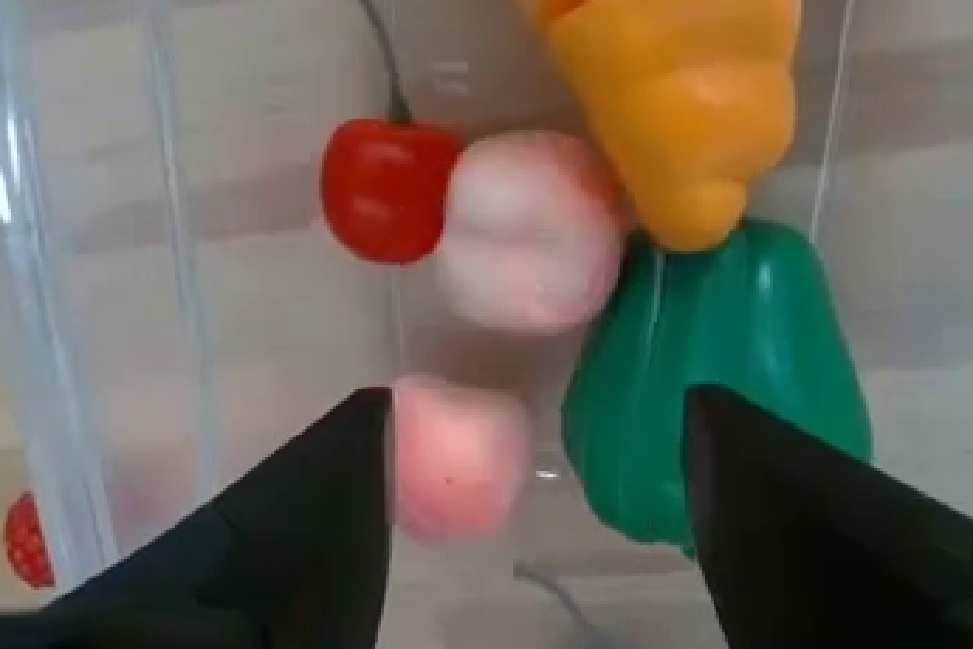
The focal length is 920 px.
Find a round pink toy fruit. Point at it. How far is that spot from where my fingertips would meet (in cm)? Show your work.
Where the fingertips would meet: at (553, 421), depth ≈ 10.9 cm
Round pink toy fruit: at (461, 430), depth ≈ 16.0 cm
Ahead = object depth − fingertip depth = 16.0 − 10.9 = 5.1 cm
Right of the fingertips ≈ -1.1 cm
Down from the fingertips ≈ 1.0 cm
Total distance = √(ahead² + right² + down²) = √(5.1² + (-1.1)² + 1.0²) = 5.3 cm
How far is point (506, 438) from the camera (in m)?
0.161
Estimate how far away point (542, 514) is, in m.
0.198
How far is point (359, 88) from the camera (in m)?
0.165
